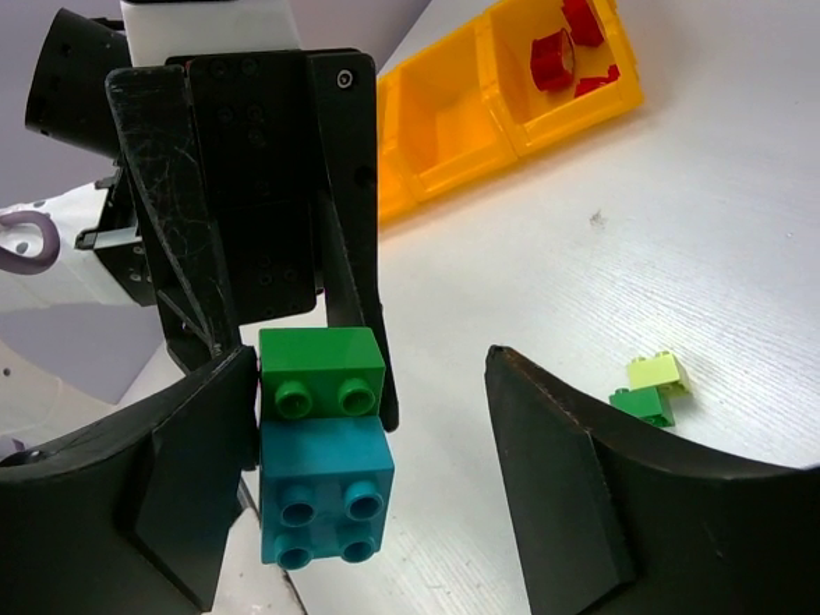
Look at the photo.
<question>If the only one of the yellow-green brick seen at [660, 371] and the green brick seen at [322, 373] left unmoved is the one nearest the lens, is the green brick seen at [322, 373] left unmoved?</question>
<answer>yes</answer>
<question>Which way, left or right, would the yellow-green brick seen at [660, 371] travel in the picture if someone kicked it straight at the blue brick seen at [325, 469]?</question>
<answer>left</answer>
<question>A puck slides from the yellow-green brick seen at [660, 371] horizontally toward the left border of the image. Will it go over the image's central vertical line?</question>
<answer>yes</answer>
